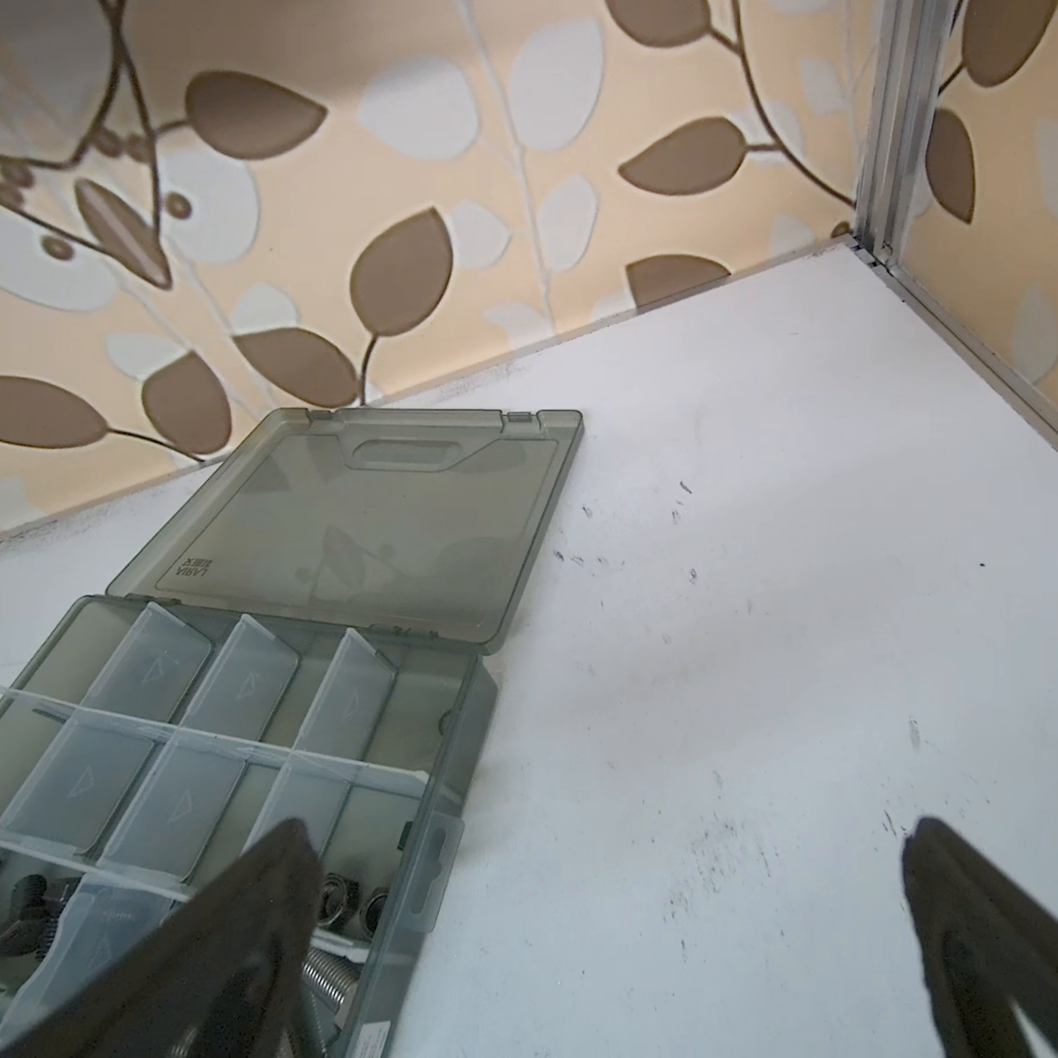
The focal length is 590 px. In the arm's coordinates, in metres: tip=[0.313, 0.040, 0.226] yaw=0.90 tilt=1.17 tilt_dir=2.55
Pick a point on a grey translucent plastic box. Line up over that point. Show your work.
Grey translucent plastic box: at (264, 685)
Going straight down, the gripper lands at: (701, 972)
Error right in the picture ≈ -0.250 m
Error up in the picture ≈ 0.136 m
Picture right, in the arm's axes = (cos(yaw), sin(yaw)) = (cos(0.90), sin(0.90)) = (0.622, 0.783)
Picture up, in the arm's axes = (-sin(yaw), cos(yaw)) = (-0.783, 0.622)
Move = error right * picture right + error up * picture up = -0.250 * (0.622, 0.783) + 0.136 * (-0.783, 0.622) = (-0.262, -0.111) m
New position = tip + move = (0.313, 0.040) + (-0.262, -0.111) = (0.051, -0.071) m
Length of the move = sqrt((-0.262)^2 + (-0.111)^2) = 0.285 m
Lined up before moving (within 0.02 m)? 0.285 >= 0.02, so no
